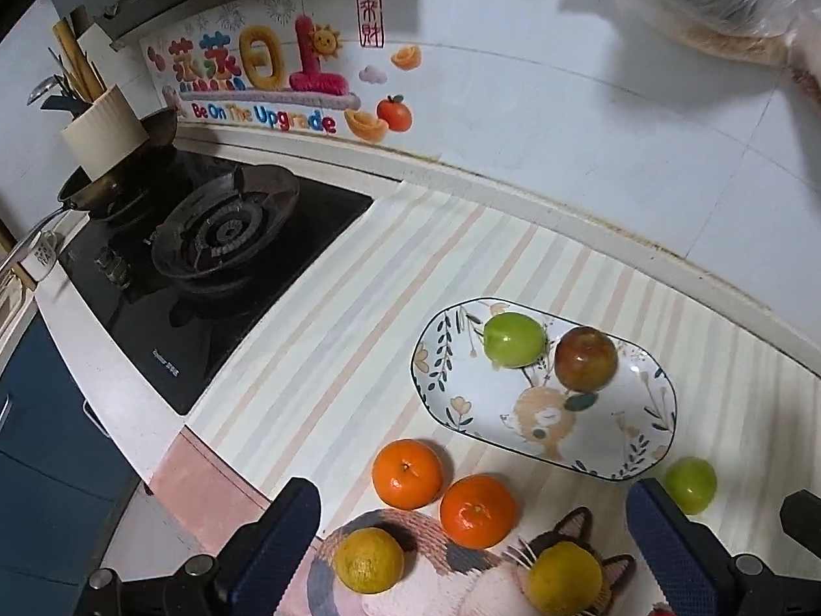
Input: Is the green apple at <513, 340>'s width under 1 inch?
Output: no
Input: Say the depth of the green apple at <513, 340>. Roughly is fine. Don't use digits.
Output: fifteen inches
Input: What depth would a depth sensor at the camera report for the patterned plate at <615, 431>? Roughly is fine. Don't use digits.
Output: fifteen inches
